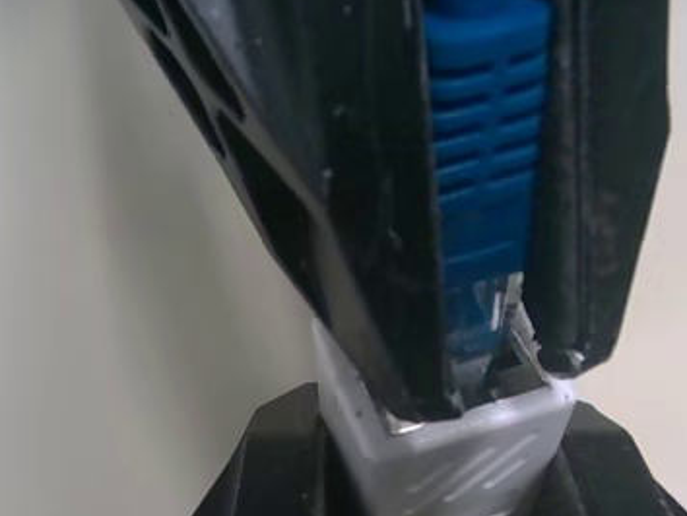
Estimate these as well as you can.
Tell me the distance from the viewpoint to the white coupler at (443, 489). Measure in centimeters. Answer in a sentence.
Relative to the camera, the white coupler at (443, 489) sits at a depth of 7.0 centimeters.
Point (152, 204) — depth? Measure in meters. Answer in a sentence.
Point (152, 204) lies at roughly 0.129 meters from the camera.
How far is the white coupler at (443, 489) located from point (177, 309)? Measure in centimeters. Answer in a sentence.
Taking depth into account, the white coupler at (443, 489) and point (177, 309) are 5.9 centimeters apart.
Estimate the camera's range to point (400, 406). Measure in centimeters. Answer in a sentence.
From the lens, point (400, 406) is about 5.7 centimeters away.
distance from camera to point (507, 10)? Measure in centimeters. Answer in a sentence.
The depth of point (507, 10) is 5.1 centimeters.
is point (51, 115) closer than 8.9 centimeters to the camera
no
